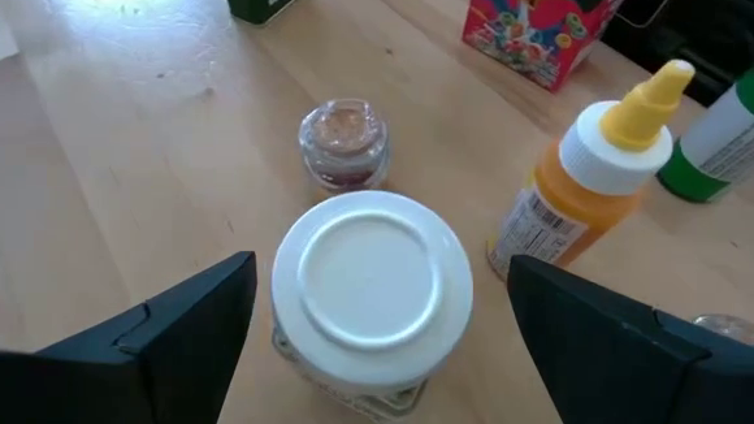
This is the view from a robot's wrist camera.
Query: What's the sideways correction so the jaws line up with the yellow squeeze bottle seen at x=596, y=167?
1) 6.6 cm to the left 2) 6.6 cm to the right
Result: 2)
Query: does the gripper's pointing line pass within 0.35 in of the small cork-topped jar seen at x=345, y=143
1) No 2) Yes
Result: 1)
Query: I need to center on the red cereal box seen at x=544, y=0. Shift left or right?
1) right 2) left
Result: 1)
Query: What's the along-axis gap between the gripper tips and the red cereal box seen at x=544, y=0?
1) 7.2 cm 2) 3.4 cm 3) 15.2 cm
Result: 3)
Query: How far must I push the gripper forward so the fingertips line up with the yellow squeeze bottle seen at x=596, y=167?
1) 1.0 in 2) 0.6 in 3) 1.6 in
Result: 1)
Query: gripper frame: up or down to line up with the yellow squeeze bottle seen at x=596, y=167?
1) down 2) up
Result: 2)
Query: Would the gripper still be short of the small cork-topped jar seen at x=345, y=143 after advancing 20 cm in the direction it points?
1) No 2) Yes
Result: 1)
